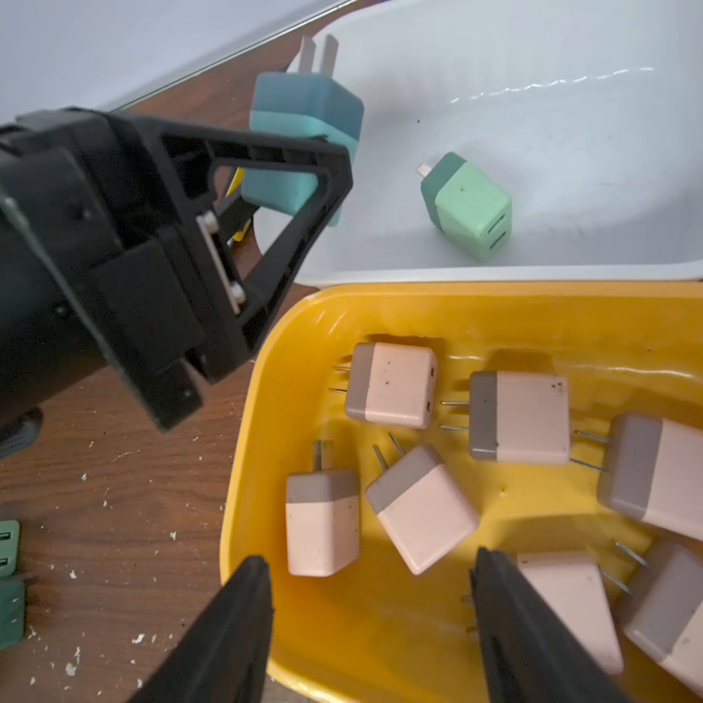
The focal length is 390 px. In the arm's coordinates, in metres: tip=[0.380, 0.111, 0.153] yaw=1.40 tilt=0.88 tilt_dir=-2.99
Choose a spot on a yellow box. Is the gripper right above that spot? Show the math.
Yellow box: at (540, 297)
Going straight down, the gripper lands at: (439, 546)
Error right in the picture ~ 0.054 m
Error up in the picture ~ 0.091 m
Picture right, in the arm's axes = (cos(yaw), sin(yaw)) = (cos(1.40), sin(1.40)) = (0.170, 0.985)
Picture up, in the arm's axes = (-sin(yaw), cos(yaw)) = (-0.985, 0.170)
Move = error right * picture right + error up * picture up = 0.054 * (0.170, 0.985) + 0.091 * (-0.985, 0.170) = (-0.080, 0.069) m
Target = tip + move = (0.380, 0.111) + (-0.080, 0.069) = (0.300, 0.180) m
Distance to move = sqrt((-0.080)**2 + 0.069**2) = 0.106 m
Lined up (within 0.02 m)? 0.106 >= 0.02, so no
